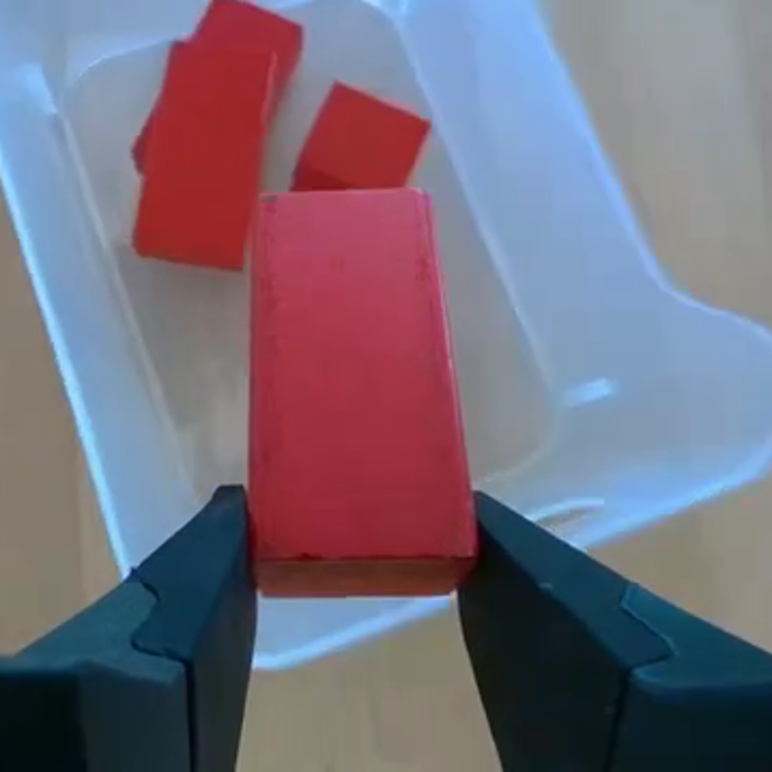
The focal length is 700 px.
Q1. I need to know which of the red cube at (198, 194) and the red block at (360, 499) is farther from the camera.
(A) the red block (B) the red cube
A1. B

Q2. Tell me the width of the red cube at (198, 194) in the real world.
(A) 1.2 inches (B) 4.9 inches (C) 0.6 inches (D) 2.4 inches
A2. A

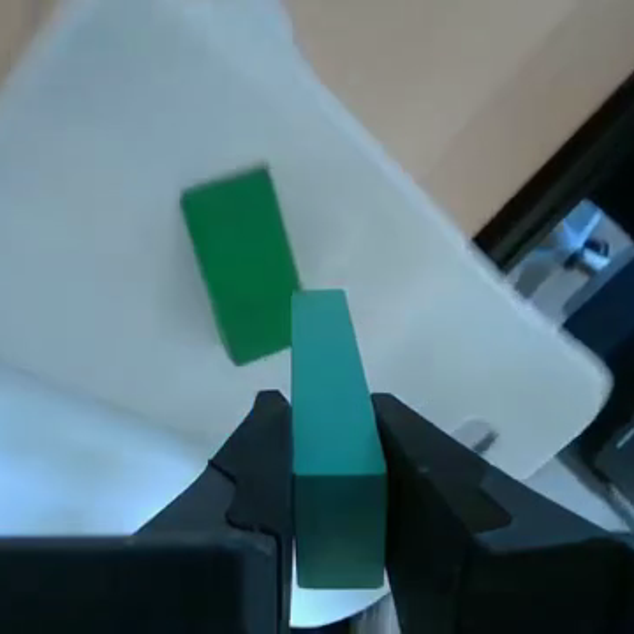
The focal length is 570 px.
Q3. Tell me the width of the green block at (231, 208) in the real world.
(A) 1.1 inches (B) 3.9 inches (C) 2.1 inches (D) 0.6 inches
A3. A

